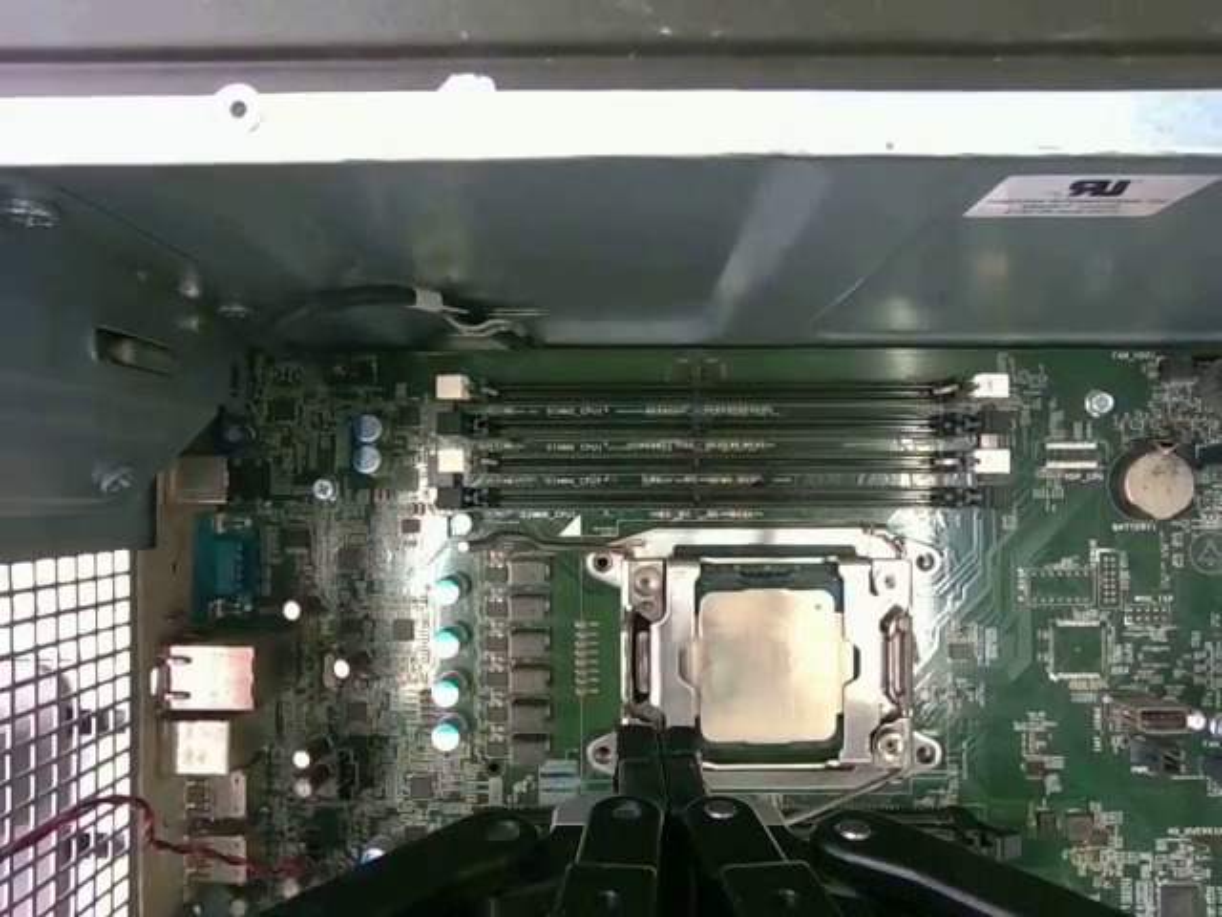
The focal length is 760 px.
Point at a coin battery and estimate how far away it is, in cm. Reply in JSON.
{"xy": [1154, 480], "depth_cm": 21.4}
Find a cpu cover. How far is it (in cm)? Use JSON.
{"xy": [890, 658], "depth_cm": 21.4}
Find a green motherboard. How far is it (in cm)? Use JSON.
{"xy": [1068, 650], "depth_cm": 22.0}
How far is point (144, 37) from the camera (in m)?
0.074
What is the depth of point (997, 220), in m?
0.123
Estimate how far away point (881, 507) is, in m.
0.220
